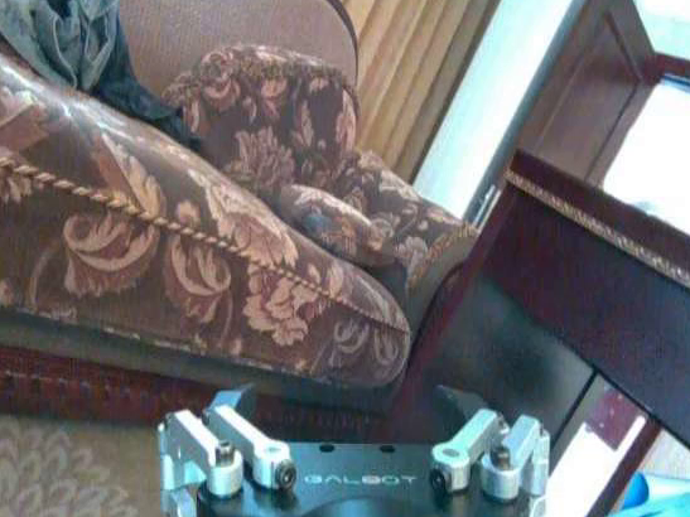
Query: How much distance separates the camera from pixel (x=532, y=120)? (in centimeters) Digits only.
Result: 240.6
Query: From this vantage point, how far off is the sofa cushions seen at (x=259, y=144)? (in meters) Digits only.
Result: 1.428
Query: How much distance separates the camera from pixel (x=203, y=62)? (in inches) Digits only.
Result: 51.6
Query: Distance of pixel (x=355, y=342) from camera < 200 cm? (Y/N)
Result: Y
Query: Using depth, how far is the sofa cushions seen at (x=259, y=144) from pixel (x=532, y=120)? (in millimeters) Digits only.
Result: 1714
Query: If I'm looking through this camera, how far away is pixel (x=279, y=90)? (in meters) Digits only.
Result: 1.486
